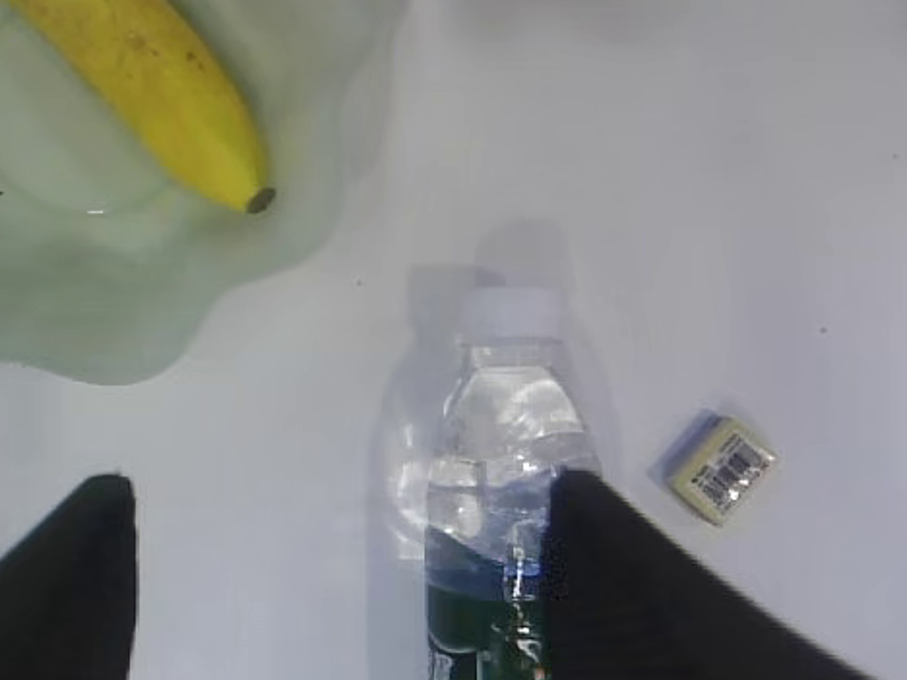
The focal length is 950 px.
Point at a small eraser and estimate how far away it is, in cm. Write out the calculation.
Location: (714, 477)
Opposite edges: (692, 505), (753, 432)
Span in the image = √((753 - 692)² + (505 - 432)²) = 95 px
Physical span ≈ 3.2 cm
Distance = focal length · physical span / span in the image = 950 · 3.2 / 95 = 32.0 cm
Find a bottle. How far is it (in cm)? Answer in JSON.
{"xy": [510, 429], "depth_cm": 29.7}
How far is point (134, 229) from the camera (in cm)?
35.5
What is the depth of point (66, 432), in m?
0.352
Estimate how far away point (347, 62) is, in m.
0.356
